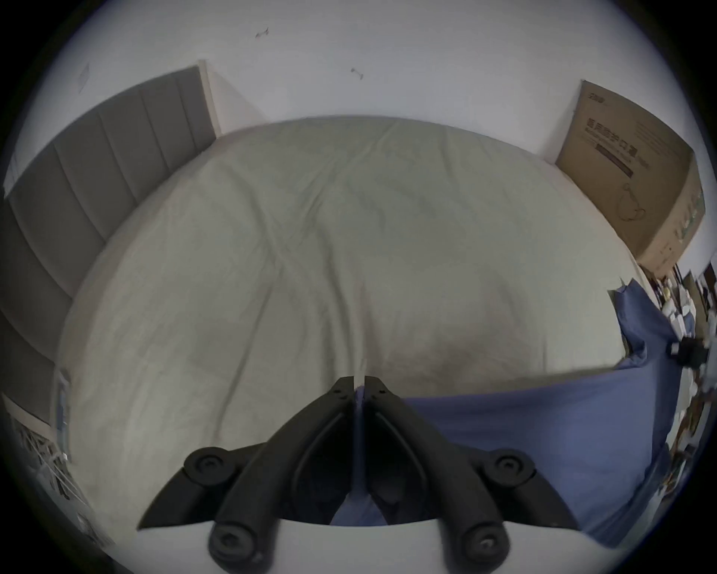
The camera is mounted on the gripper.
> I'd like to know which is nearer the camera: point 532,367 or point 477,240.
Point 532,367.
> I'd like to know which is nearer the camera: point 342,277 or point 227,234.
Point 342,277.
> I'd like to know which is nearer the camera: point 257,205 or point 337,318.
Point 337,318.
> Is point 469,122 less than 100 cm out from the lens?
Yep.
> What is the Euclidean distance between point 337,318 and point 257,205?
20.5 cm.
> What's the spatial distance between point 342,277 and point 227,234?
16.3 cm.
